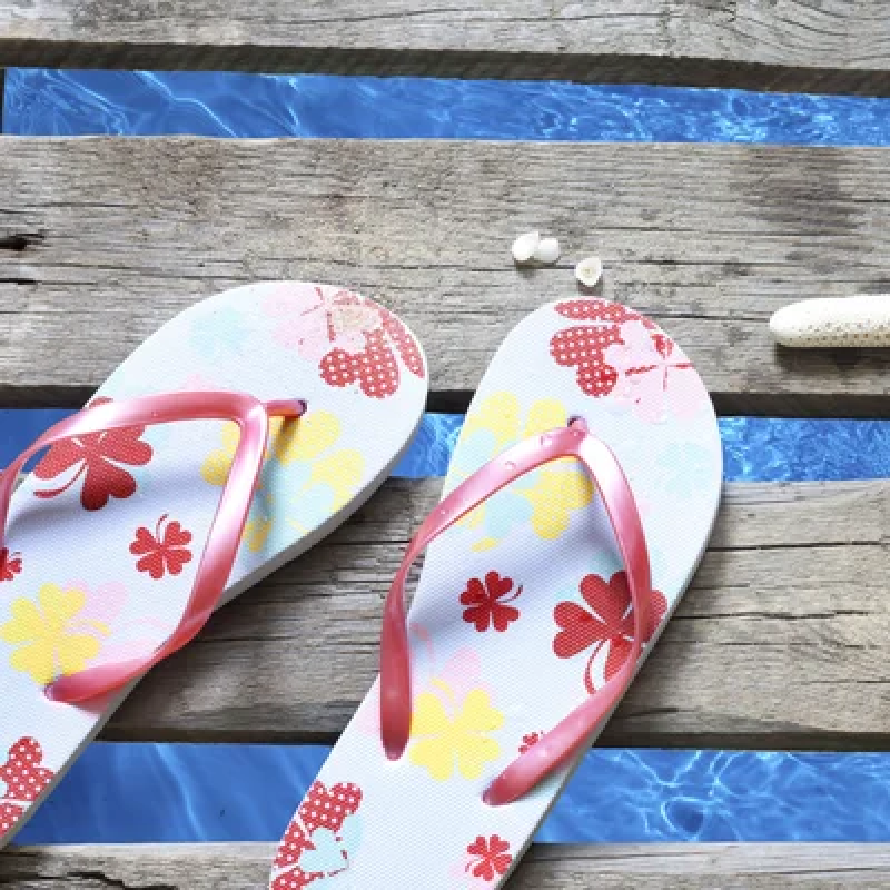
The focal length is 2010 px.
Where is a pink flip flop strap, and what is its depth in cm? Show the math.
Position in the image: (452, 515)
Edges: (483, 799), (581, 421)
Size in the image = √((581 - 483)² + (799 - 421)²) = 390 px
Actual size ≈ 12.7 cm
Depth = focal length × actual size / size in the image = 2010 × 12.7 / 390 = 65.5 cm
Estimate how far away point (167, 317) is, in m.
0.705
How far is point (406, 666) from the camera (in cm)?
65.9
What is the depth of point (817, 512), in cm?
69.4
